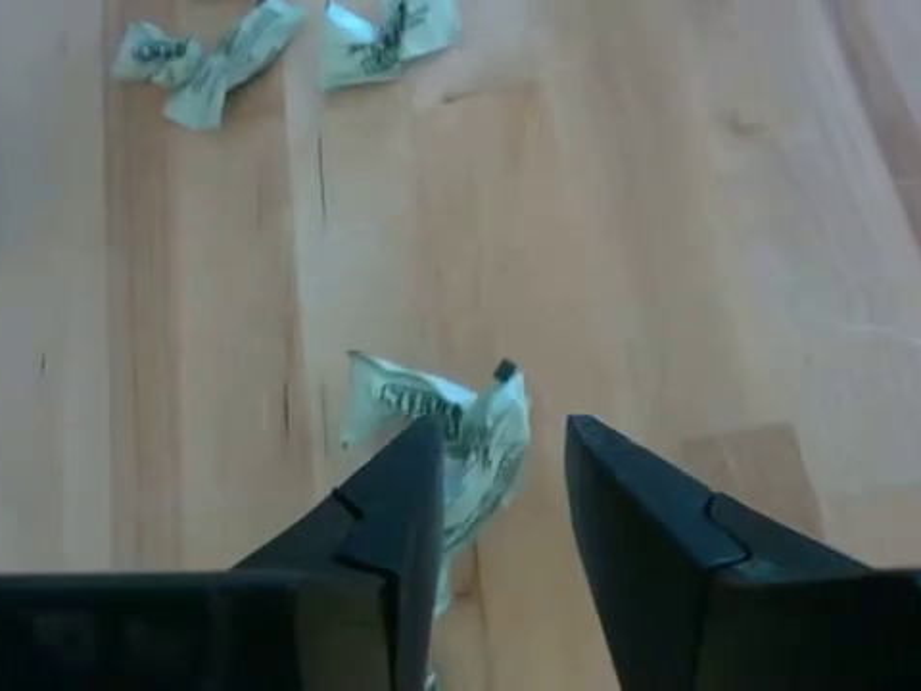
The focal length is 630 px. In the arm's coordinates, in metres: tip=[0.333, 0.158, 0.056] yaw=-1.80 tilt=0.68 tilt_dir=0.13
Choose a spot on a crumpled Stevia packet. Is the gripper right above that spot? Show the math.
Crumpled Stevia packet: at (490, 452)
Going straight down, the gripper lands at: (565, 472)
Offset right in the image ≈ -0.017 m
Offset up in the image ≈ 0.004 m
Image right, in the arm's axes = (cos(yaw), sin(yaw)) = (cos(-1.80), sin(-1.80)) = (-0.227, -0.974)
Image up, in the arm's axes = (-sin(yaw), cos(yaw)) = (0.974, -0.227)
Move = offset right * image right + offset up * image up = -0.017 * (-0.227, -0.974) + 0.004 * (0.974, -0.227) = (0.008, 0.016) m
Target = tip + move = (0.333, 0.158) + (0.008, 0.016) = (0.341, 0.174) m
Length of the move = sqrt(0.008^2 + 0.016^2) = 0.018 m
Lined up (within 0.02 m)? 0.018 < 0.02, so yes
